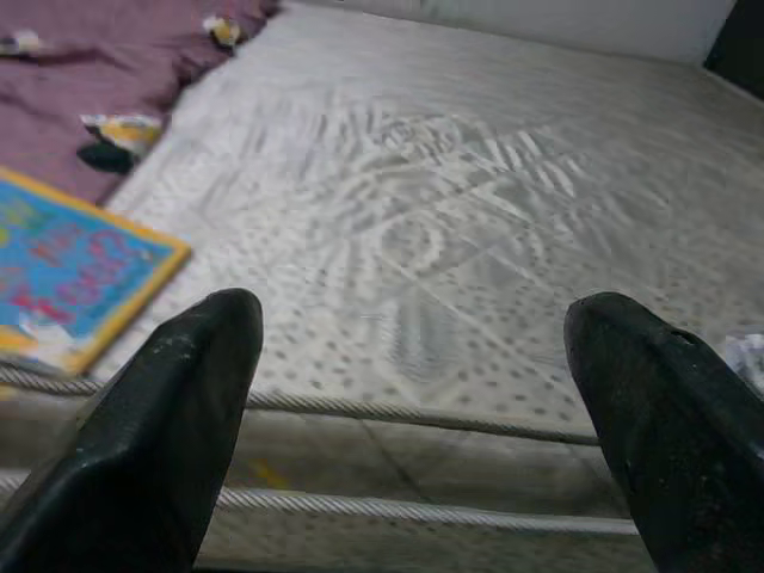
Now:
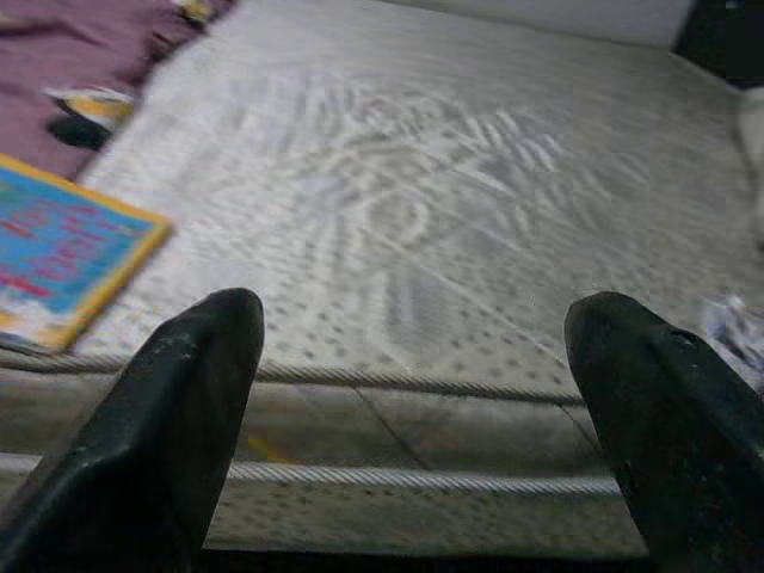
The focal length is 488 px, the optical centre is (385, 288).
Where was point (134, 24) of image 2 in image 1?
[165, 48]
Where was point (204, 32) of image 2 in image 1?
[232, 55]
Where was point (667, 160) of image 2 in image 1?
[693, 183]
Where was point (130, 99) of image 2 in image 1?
[158, 124]
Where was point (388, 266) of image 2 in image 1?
[399, 294]
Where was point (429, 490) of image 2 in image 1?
[432, 523]
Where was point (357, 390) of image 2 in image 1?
[361, 422]
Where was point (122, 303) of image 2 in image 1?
[139, 328]
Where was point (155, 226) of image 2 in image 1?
[174, 250]
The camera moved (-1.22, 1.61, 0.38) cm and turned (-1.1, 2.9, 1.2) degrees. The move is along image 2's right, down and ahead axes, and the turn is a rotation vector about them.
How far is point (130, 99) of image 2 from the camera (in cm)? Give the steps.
In image 1: (158, 124)
Lens distortion: small
With the camera's turn undone = (158, 124) rotated by (1.1, -2.9, -1.2) degrees = (122, 114)
Shift in y = 114 - 99 = 15 px
Pixels from centre = 114 - 288 = -174 px
Depth = (focal length * move down - pixels from centre * move ahead) / shift = (488 * 1.61 - (-174) * 0.38) / 15 = (785.68 - (-66.12)) / 15 = 851.8 / 15 = 56.8 cm
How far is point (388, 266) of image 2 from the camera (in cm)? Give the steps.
In image 1: (399, 294)
Lens distortion: small
With the camera's turn undone = (399, 294) rotated by (1.1, -2.9, -1.2) degrees = (374, 285)
Shift in y = 285 - 266 = 19 px
Pixels from centre = 285 - 288 = -3 px
Depth = (focal length * move down - pixels from centre * move ahead) / shift = (488 * 1.61 - (-3) * 0.38) / 19 = (785.68 - (-1.14)) / 19 = 786.82 / 19 = 41.4 cm
